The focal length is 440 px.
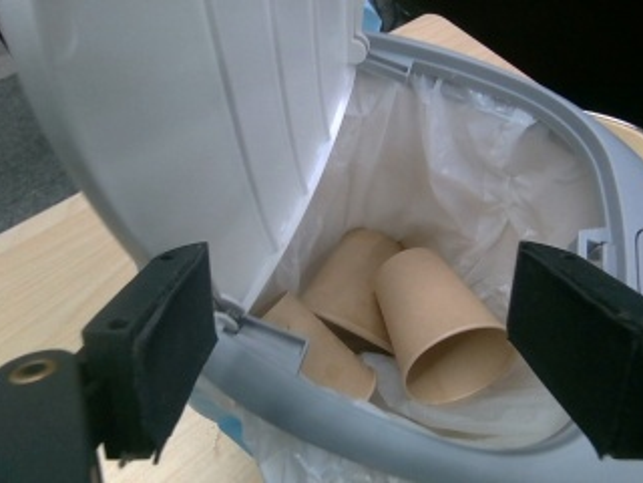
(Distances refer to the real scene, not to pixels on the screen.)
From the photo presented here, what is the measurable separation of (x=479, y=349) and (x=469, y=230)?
78 mm

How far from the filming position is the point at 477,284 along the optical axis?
30.3 centimetres

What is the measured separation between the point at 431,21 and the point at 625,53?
946 mm

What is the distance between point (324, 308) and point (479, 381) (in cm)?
11.9

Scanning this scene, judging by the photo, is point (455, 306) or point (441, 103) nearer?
point (441, 103)

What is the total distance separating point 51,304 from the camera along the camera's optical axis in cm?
37.0

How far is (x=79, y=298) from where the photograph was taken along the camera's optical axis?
377 millimetres

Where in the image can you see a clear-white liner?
(473, 172)

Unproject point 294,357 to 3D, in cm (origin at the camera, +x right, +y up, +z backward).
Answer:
(-0.9, -3.8, -14.3)

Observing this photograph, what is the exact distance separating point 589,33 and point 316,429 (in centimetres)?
155.1

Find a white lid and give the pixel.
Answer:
(193, 121)

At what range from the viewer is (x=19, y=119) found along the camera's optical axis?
1225mm

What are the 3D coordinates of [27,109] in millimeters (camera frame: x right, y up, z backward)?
(-858, 384, -1245)

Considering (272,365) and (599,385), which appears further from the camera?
(272,365)

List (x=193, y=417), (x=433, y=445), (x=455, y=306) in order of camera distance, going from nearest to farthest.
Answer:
(x=433, y=445) < (x=455, y=306) < (x=193, y=417)

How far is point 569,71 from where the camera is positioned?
1.40 m

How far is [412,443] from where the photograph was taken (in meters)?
0.12

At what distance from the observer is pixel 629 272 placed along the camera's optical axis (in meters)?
0.16

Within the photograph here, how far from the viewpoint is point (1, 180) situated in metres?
1.12
